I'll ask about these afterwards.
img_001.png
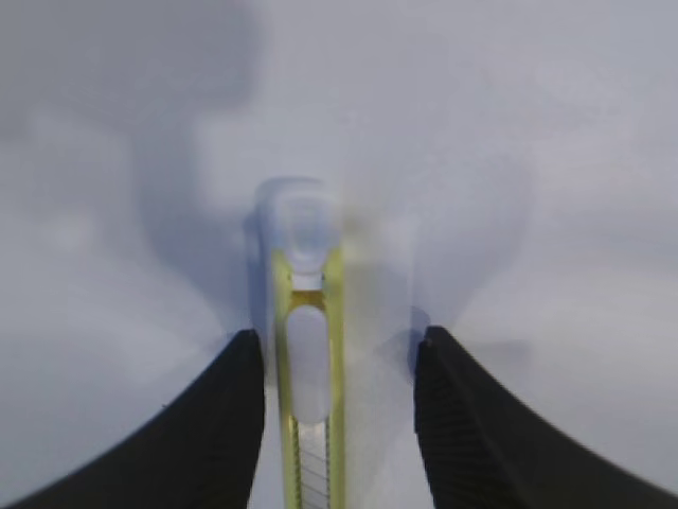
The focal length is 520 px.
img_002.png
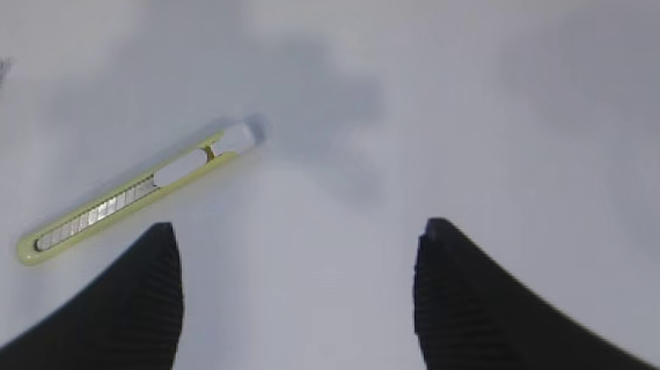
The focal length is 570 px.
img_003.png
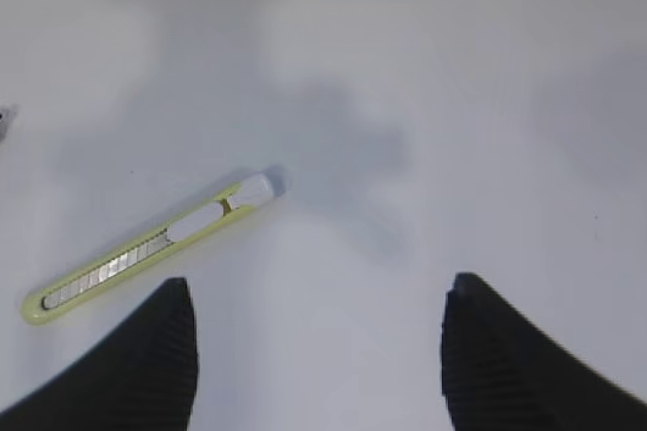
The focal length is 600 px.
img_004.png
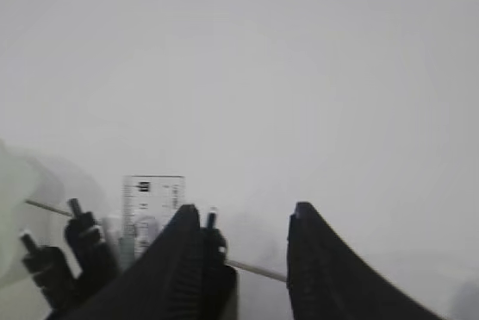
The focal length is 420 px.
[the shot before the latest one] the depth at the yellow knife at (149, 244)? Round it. Approximately 28 centimetres.
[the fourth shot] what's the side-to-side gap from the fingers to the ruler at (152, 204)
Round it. 4 centimetres to the left.
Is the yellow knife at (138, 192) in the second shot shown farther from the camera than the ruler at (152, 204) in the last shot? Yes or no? Yes.
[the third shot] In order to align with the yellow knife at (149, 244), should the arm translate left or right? Left.
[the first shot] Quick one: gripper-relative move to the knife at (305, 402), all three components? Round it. 1 centimetre to the left; 1 centimetre down; 1 centimetre back.
